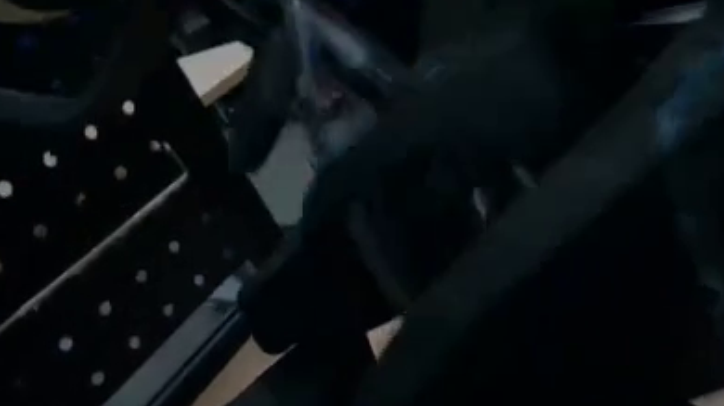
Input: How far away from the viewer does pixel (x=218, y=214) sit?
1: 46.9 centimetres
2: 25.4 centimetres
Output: 1
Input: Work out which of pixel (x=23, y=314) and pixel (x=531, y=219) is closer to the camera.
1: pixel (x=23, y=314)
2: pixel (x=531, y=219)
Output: 2
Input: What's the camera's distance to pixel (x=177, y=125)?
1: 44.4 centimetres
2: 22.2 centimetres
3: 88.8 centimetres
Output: 1
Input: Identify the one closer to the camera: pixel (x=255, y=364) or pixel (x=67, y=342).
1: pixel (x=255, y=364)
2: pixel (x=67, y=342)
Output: 2
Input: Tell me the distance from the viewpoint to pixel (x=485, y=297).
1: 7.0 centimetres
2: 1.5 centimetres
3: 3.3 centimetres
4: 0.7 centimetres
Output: 1
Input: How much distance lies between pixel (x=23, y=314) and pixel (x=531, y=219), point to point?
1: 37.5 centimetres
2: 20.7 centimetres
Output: 1
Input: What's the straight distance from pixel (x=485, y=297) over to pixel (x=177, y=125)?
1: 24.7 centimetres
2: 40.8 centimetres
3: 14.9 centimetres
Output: 2
